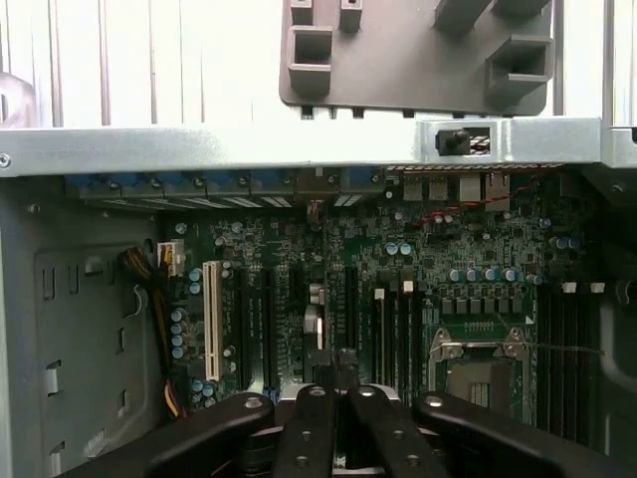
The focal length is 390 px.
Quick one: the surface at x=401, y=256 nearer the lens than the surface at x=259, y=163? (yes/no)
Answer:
No
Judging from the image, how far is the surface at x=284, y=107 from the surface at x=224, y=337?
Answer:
182 mm
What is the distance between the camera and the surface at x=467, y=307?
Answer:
289 mm
